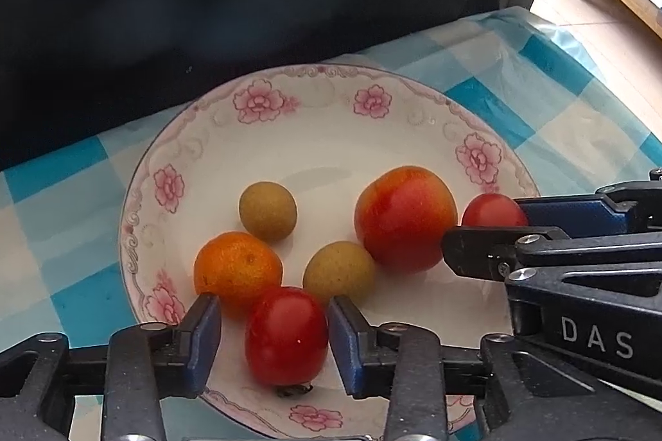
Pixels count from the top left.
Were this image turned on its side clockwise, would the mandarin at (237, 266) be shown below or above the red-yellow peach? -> above
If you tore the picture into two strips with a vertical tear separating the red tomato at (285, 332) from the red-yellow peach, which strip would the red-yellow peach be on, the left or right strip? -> right
